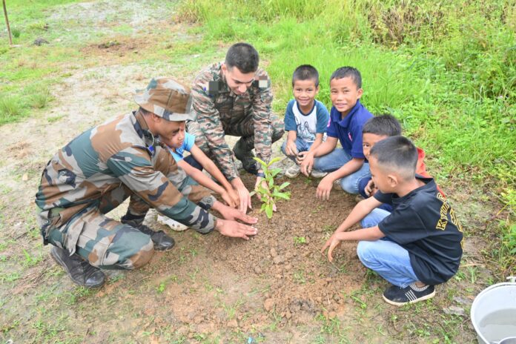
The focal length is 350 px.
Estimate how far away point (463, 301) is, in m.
2.221
